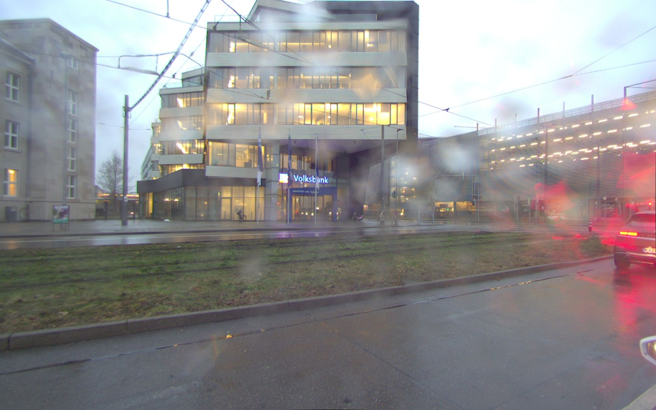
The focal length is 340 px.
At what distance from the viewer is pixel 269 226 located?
21380 millimetres

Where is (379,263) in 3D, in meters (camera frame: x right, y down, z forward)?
(1.19, 1.31, 8.15)

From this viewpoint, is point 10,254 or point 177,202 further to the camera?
point 177,202

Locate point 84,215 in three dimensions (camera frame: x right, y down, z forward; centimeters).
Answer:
(-2220, 66, 3039)

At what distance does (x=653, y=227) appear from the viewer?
8339 mm

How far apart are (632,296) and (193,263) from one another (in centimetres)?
1096

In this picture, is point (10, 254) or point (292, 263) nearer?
point (292, 263)

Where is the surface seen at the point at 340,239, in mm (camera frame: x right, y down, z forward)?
(432, 1382, 15120)

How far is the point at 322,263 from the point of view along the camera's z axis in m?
8.14

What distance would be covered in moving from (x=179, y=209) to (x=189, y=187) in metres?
2.92

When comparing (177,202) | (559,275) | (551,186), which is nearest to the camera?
(559,275)

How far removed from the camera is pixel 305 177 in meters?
39.9

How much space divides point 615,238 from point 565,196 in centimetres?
8105

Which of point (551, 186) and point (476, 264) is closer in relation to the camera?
point (476, 264)

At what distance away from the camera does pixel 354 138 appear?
117 ft

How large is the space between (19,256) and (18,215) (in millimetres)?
23441

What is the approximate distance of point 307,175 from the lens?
40.0 metres

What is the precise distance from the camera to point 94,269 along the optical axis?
7147 mm

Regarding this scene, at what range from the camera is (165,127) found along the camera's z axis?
55575mm

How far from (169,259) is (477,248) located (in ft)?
31.5

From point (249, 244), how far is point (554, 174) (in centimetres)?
8372

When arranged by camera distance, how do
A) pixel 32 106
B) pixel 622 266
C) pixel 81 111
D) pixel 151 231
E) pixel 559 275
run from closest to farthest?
pixel 559 275 → pixel 622 266 → pixel 151 231 → pixel 32 106 → pixel 81 111

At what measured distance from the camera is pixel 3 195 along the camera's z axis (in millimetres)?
24803
